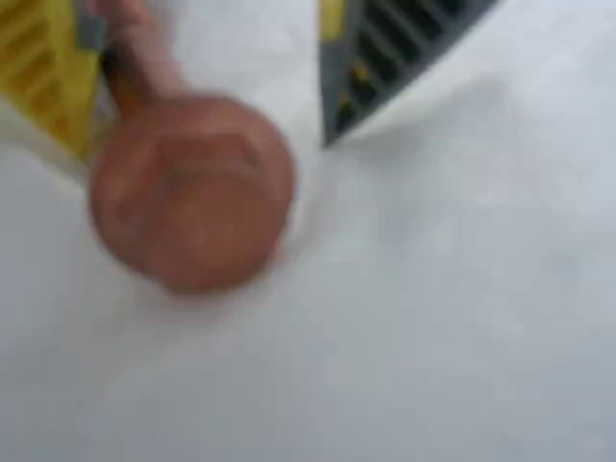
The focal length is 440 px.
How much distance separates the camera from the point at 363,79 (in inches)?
4.40

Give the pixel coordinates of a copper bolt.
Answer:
(192, 192)

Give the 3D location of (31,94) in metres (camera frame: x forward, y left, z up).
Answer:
(0.114, 0.069, 0.034)

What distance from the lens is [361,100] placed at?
0.112 meters

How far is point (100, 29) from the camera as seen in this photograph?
11.4cm

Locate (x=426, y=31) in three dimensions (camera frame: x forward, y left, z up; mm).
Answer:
(94, -27, 41)

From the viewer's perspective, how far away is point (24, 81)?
0.112 metres

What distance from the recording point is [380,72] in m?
0.105

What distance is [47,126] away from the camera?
12.6 cm

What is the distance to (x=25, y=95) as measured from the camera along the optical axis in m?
0.112

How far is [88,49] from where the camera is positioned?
11.8 centimetres

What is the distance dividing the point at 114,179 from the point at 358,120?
0.064 m
